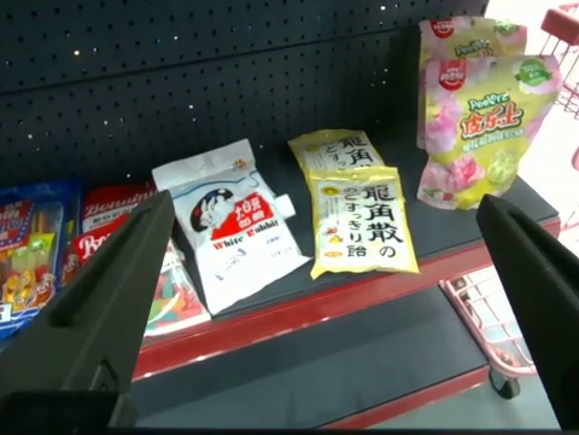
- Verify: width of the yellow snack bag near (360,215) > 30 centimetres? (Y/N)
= N.
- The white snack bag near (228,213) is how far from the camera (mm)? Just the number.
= 503
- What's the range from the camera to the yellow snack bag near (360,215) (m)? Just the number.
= 0.53
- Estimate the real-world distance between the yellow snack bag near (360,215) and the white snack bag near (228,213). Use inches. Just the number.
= 7
